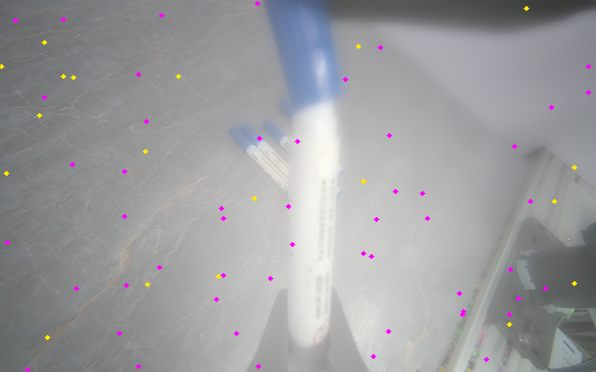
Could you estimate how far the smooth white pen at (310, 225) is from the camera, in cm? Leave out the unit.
5.4
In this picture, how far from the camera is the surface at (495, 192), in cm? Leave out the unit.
34.8
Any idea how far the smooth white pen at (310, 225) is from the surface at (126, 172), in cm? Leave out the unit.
25.1
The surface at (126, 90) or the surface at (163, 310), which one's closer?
surface at (163, 310)
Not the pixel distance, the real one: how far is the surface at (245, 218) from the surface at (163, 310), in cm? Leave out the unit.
10.0
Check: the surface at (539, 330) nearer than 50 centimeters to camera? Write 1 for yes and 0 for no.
1
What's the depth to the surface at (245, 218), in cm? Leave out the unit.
23.0
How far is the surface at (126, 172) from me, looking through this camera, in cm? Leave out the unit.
22.0
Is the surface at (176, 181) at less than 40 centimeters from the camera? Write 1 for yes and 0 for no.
1
